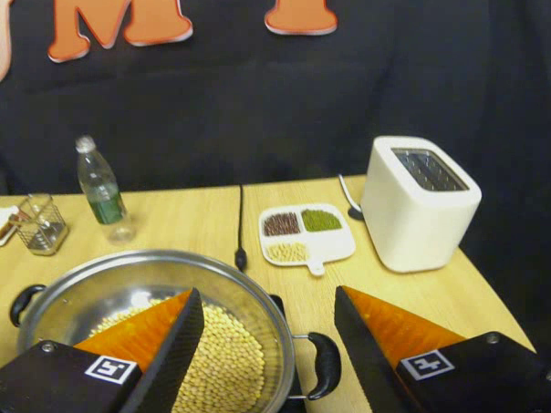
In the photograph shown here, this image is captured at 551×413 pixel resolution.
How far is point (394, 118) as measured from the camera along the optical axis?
0.690 m

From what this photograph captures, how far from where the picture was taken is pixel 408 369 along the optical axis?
6.7 cm

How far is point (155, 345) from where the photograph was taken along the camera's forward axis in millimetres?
91

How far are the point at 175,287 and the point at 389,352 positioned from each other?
0.330 meters

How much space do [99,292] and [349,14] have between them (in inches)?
28.76

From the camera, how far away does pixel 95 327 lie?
0.308 meters

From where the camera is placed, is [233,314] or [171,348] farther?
[233,314]

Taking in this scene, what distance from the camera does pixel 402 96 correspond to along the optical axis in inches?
25.62

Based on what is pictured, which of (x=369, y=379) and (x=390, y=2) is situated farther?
(x=390, y=2)

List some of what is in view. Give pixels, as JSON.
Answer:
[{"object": "steel pot", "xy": [80, 281]}, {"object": "wooden table", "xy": [190, 220]}, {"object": "wire basket", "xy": [44, 224]}, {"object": "black cable", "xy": [239, 215]}, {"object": "water bottle", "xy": [98, 188]}, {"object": "white toaster", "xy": [420, 201]}]

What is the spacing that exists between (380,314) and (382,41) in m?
0.674

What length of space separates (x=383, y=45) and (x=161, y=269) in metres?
0.668

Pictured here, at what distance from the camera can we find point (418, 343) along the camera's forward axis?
0.283 feet

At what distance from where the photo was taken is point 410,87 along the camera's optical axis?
2.092 feet

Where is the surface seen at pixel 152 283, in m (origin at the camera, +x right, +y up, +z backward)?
(-0.158, -0.117, -0.358)

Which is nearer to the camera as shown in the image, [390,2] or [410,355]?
[410,355]

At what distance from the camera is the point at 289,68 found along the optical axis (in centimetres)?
57.6

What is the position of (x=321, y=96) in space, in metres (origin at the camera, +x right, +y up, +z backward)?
(0.107, 0.280, -0.629)
